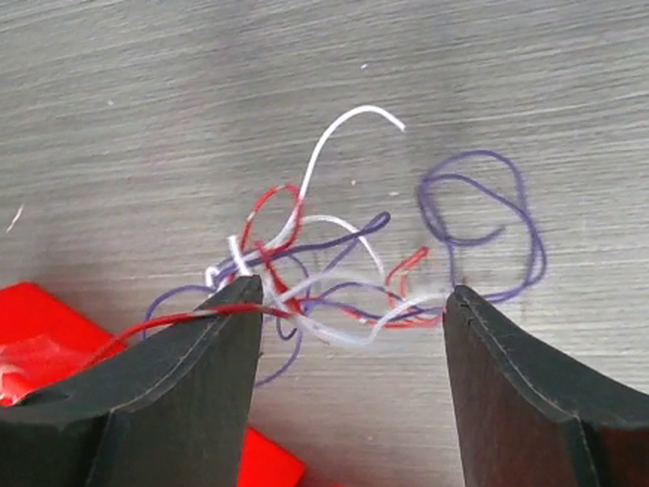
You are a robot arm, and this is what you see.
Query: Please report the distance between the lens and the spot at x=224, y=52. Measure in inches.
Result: 12.1 inches.
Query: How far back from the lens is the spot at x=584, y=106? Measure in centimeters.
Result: 24.8 centimeters from the camera.
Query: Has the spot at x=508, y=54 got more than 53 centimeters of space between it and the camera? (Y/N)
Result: N
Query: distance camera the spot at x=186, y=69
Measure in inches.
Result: The spot at x=186, y=69 sits about 12.5 inches away.
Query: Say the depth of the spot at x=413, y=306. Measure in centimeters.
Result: About 30.1 centimeters from the camera.
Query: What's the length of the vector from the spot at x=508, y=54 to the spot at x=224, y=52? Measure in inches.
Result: Just about 5.7 inches.
